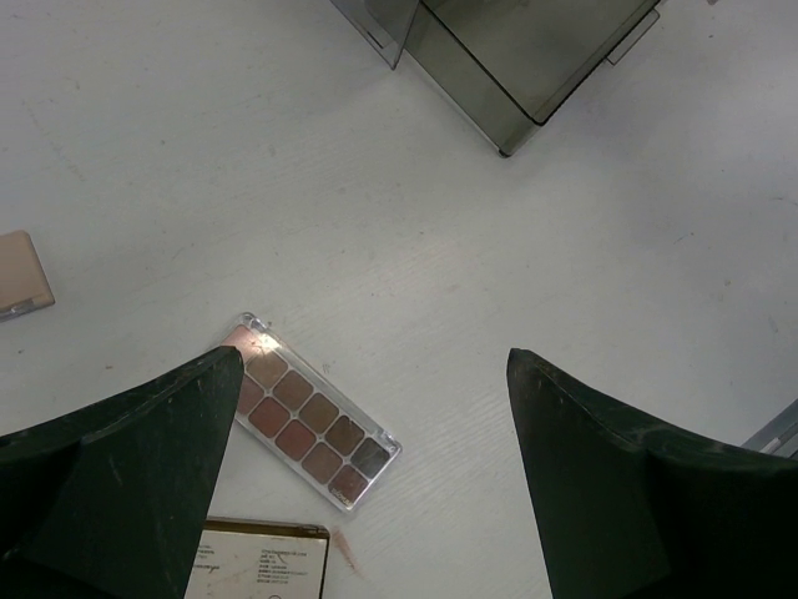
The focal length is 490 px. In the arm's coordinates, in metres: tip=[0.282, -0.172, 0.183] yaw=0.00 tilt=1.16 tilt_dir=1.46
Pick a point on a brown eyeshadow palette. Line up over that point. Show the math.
Brown eyeshadow palette: at (301, 417)
Where the gripper would land: (320, 396)
Gap right in the picture ≈ -0.012 m
Gap up in the picture ≈ -0.013 m
Picture right, in the arm's axes = (cos(yaw), sin(yaw)) = (cos(0.00), sin(0.00)) = (1.000, 0.000)
Picture up, in the arm's axes = (-sin(yaw), cos(yaw)) = (0.000, 1.000)
Move = gap right * picture right + gap up * picture up = -0.012 * (1.000, 0.000) + (-0.013) * (0.000, 1.000) = (-0.012, -0.013) m
Target = tip + move = (0.282, -0.172) + (-0.012, -0.013) = (0.270, -0.185) m
Length of the move = sqrt((-0.012)^2 + (-0.013)^2) = 0.018 m
Lined up before the move (within 0.02 m)? 0.018 < 0.02, so yes
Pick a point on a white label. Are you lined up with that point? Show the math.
White label: at (256, 567)
Where the gripper would land: (320, 396)
Gap right in the picture ≈ -0.033 m
Gap up in the picture ≈ -0.095 m
Picture right, in the arm's axes = (cos(yaw), sin(yaw)) = (cos(0.00), sin(0.00)) = (1.000, 0.000)
Picture up, in the arm's axes = (-sin(yaw), cos(yaw)) = (0.000, 1.000)
Move = gap right * picture right + gap up * picture up = -0.033 * (1.000, 0.000) + (-0.095) * (0.000, 1.000) = (-0.033, -0.095) m
Target = tip + move = (0.282, -0.172) + (-0.033, -0.095) = (0.249, -0.267) m
Length of the move = sqrt((-0.033)^2 + (-0.095)^2) = 0.101 m
Lined up (within 0.02 m)? 0.101 >= 0.02, so no
